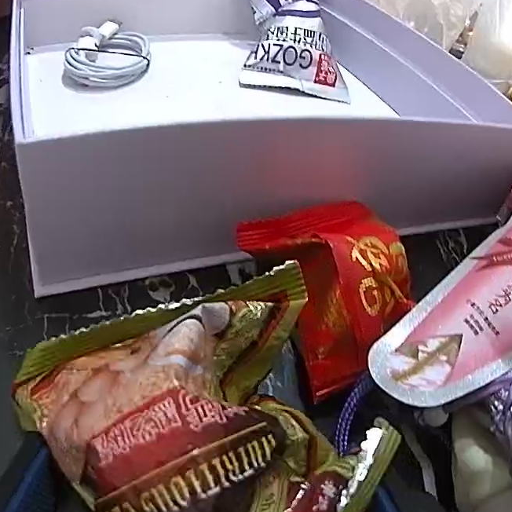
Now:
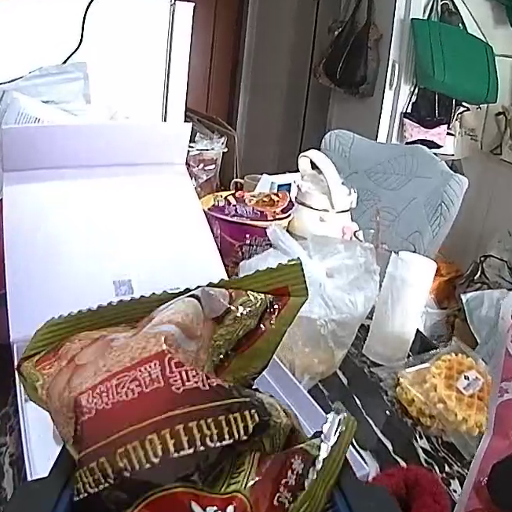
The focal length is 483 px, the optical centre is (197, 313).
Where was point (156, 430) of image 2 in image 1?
moved
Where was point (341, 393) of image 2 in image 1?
hidden
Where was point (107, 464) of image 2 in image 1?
on the gripper
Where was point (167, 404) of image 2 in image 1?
moved
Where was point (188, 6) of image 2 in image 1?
out of view
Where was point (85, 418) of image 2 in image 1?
on the gripper
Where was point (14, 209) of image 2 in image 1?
out of view
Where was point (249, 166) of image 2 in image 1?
out of view
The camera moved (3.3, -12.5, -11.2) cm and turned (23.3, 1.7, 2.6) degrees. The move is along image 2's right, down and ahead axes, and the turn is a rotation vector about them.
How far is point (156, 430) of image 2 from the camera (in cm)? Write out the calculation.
In image 1: it moved, so can't triangulate
Estimated depth ≈ 8.1 cm
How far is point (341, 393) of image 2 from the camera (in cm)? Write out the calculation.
In image 1: hidden, so can't triangulate
Estimated depth ≈ 47.9 cm
